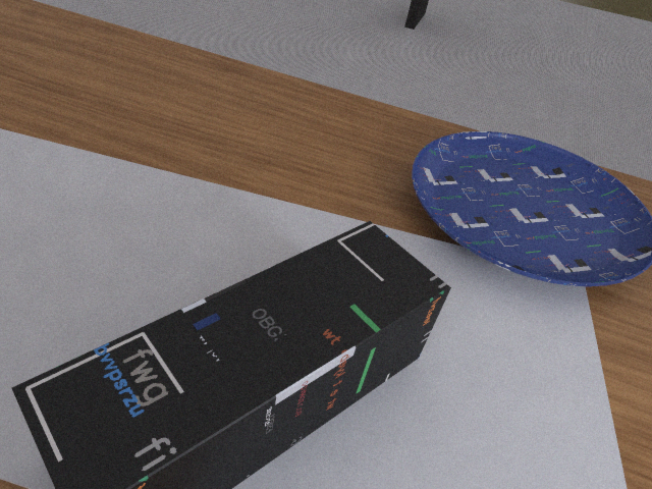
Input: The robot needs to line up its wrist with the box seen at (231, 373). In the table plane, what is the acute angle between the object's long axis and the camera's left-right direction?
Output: 40 deg
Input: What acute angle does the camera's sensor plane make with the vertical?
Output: 42 deg
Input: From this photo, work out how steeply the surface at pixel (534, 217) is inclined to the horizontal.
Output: 0 deg
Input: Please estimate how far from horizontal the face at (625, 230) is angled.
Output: 20 deg
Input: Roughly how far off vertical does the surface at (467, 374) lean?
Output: 90 deg
